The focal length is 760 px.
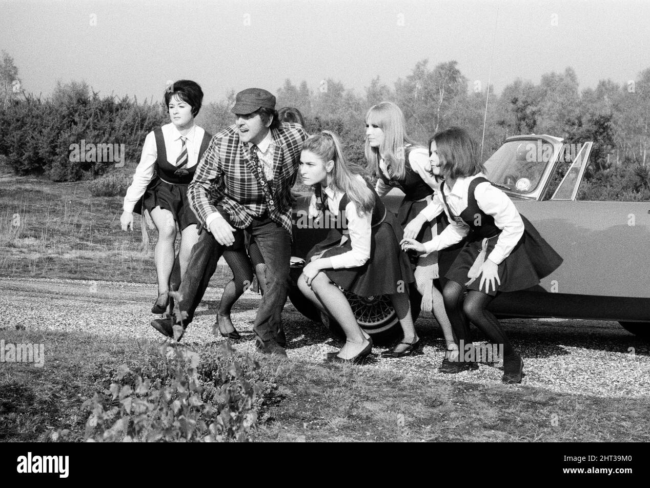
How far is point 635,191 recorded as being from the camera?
398 inches

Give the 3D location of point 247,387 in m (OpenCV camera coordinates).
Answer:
(-0.39, 0.72, 3.80)

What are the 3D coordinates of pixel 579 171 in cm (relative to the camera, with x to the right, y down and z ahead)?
(205, -58, 613)

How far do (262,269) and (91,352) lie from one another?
51.8 inches

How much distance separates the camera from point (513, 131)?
19.3 m

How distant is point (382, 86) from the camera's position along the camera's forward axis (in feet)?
147

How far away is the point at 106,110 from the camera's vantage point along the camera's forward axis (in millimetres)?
20262

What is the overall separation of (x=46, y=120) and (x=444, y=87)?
20029 mm

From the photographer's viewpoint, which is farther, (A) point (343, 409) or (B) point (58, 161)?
(B) point (58, 161)

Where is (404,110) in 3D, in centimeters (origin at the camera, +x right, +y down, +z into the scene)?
(375, -629, 3578)

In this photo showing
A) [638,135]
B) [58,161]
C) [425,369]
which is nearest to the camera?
[425,369]

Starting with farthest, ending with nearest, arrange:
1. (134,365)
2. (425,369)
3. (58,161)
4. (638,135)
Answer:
(638,135) → (58,161) → (425,369) → (134,365)

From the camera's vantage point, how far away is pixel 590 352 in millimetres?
6427

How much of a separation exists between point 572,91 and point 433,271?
98.9 feet

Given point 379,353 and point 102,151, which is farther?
point 102,151

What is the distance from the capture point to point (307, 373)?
4.83 metres

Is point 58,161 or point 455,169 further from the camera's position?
point 58,161

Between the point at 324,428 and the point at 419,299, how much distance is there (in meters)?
2.14

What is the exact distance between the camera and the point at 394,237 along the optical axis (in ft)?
18.1

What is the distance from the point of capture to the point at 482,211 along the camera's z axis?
201 inches

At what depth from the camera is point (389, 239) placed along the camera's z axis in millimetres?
5465

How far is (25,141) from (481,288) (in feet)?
55.7
